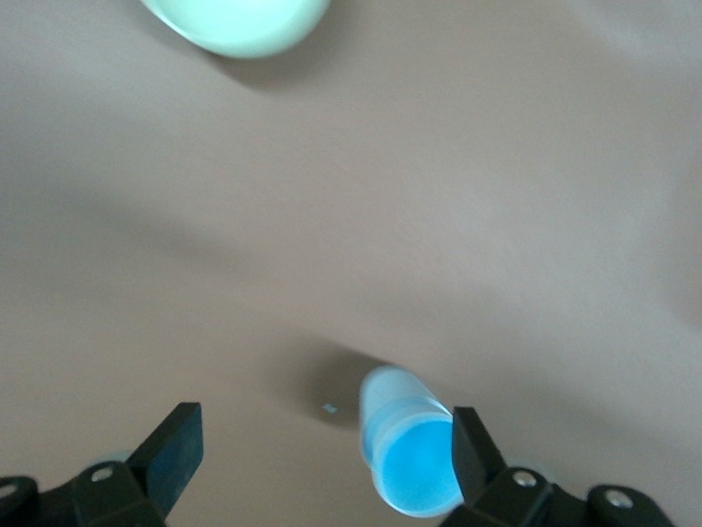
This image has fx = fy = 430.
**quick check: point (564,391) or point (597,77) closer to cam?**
point (597,77)

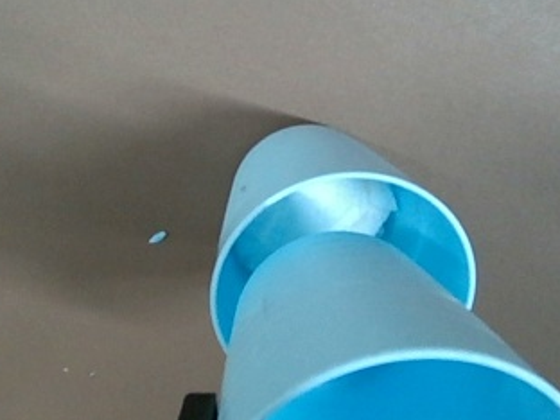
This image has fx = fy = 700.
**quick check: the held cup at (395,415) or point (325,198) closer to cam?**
the held cup at (395,415)

